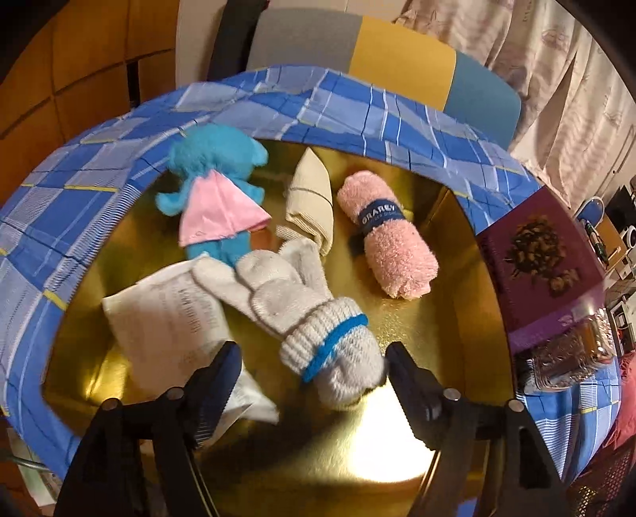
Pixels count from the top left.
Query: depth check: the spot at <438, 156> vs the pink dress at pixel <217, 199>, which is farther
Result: The spot at <438, 156> is more distant.
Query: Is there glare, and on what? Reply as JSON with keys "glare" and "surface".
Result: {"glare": true, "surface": "gold tray"}
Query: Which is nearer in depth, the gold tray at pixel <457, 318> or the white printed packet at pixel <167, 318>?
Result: The white printed packet sits closer.
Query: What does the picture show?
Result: A black gripper reaches over a gold tray holding a blue stuffed toy, a knit glove, a pink rolled cloth, a beige cloth and a white packet, on a blue checked tablecloth.
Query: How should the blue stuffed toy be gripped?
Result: Gently, around its soft body.
